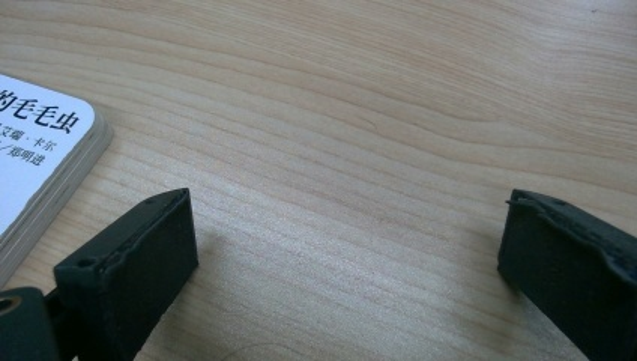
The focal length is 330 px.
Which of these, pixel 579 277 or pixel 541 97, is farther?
pixel 541 97

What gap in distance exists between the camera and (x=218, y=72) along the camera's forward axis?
130mm

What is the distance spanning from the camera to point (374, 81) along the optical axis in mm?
127

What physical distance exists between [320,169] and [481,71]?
0.078 metres

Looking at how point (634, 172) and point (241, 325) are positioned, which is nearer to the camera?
point (241, 325)

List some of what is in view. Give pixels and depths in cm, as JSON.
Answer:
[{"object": "picture book", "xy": [36, 158], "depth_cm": 10.0}]

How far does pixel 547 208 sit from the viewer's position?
70 mm

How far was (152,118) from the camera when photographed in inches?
4.74

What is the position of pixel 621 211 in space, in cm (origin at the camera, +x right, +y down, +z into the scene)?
(9.6, 1.0, 10.3)

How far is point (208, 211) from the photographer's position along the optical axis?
10.4cm

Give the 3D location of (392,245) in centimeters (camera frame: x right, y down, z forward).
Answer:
(2.3, 2.0, 9.8)

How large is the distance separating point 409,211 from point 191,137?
7.9 cm

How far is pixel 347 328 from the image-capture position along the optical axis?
0.290 feet

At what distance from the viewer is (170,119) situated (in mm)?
120

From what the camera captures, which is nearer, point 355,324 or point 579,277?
point 579,277

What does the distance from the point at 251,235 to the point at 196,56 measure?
0.269 ft

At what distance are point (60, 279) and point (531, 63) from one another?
6.44 inches

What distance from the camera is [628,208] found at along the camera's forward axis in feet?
0.340
